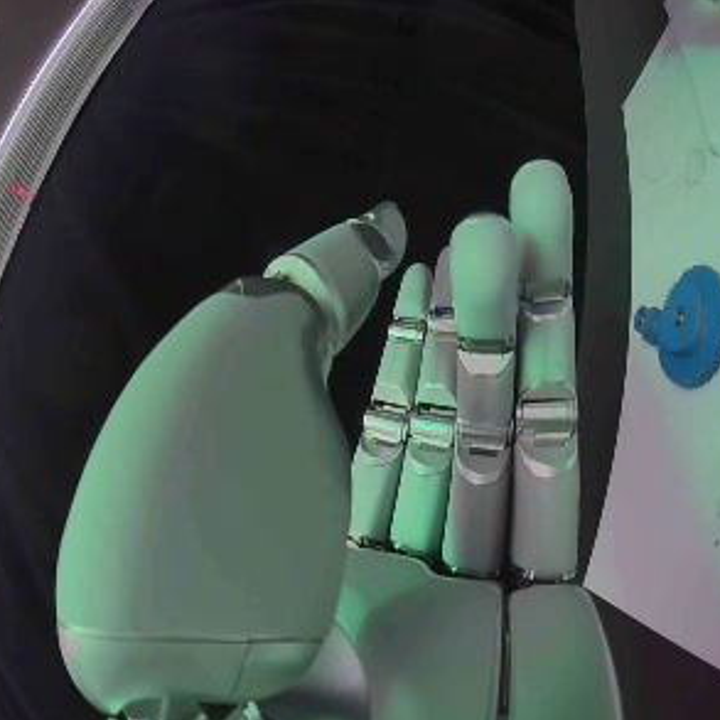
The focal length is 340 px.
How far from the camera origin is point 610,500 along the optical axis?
21.9 centimetres

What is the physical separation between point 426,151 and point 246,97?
1.538 ft

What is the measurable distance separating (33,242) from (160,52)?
658 millimetres

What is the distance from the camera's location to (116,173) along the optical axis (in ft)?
2.395

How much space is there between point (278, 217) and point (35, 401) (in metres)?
0.777

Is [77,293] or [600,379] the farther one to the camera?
[77,293]

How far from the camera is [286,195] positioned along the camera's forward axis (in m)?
0.666

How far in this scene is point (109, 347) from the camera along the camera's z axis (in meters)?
0.646

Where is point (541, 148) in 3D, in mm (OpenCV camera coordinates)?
(408, -367, 633)

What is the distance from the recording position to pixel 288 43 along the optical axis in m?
0.749

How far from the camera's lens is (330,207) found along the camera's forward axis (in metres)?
0.652

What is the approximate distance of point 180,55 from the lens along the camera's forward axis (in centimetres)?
79.0

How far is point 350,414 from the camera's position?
572 mm

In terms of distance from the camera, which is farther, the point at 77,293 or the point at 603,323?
the point at 77,293

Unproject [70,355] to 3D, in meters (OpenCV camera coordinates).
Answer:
(-0.728, -0.007, 0.651)

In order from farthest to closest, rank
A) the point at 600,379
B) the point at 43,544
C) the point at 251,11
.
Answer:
the point at 251,11, the point at 43,544, the point at 600,379

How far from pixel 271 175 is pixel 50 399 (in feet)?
2.407

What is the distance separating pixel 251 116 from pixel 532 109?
67.1cm

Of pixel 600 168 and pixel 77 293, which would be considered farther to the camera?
pixel 77 293

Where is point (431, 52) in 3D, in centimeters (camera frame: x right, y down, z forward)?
(19.3, -61.2, 70.4)

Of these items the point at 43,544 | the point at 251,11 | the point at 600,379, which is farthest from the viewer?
the point at 251,11

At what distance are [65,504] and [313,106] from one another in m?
0.981

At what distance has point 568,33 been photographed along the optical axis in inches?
27.37
